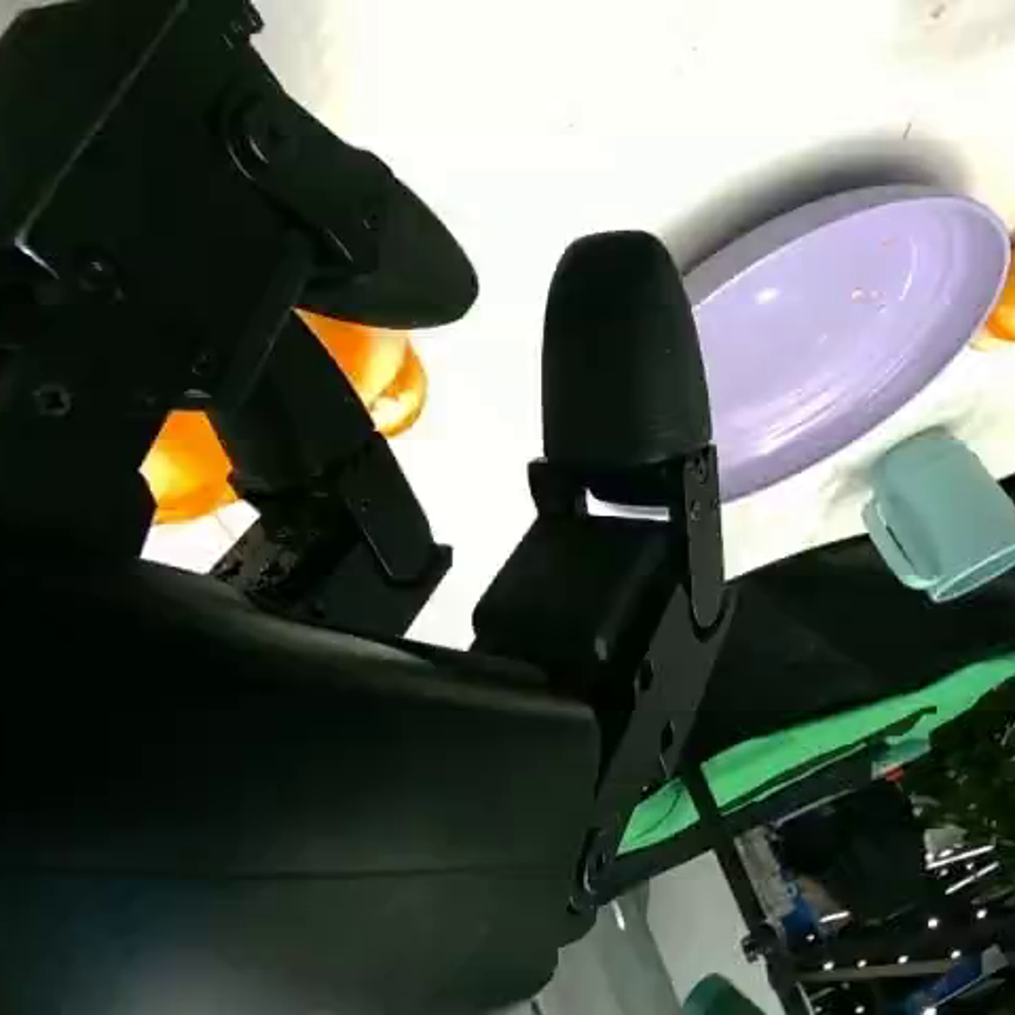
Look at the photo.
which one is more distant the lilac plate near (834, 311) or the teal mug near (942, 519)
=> the teal mug
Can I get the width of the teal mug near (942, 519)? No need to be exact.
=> ~88 millimeters
